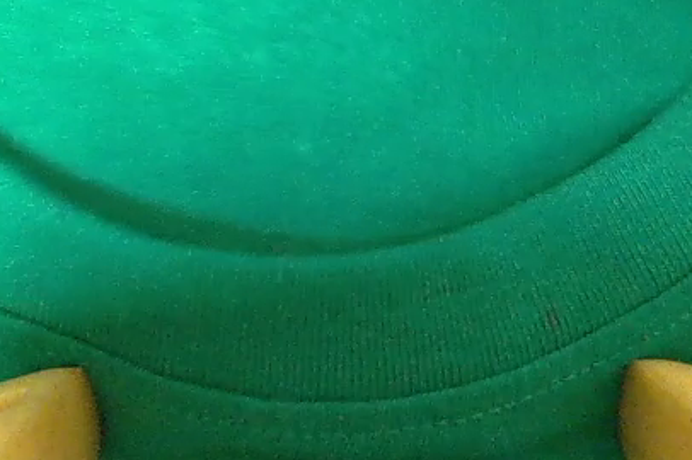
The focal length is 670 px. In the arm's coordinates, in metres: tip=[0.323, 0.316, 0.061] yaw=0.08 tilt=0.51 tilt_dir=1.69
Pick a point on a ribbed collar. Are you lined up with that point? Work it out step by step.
Ribbed collar: at (484, 314)
Going straight down, the gripper lands at: (361, 396)
Offset right in the picture ~ 0.018 m
Offset up in the picture ~ 0.011 m
Picture right, in the arm's axes = (cos(yaw), sin(yaw)) = (cos(0.08), sin(0.08)) = (0.997, 0.080)
Picture up, in the arm's axes = (-sin(yaw), cos(yaw)) = (-0.080, 0.997)
Move = offset right * picture right + offset up * picture up = 0.018 * (0.997, 0.080) + 0.011 * (-0.080, 0.997) = (0.017, 0.012) m
New position = tip + move = (0.323, 0.316) + (0.017, 0.012) = (0.340, 0.328) m
Length of the move = sqrt(0.017**2 + 0.012**2) = 0.021 m
Lined up (within 0.02 m)? 0.021 >= 0.02, so no
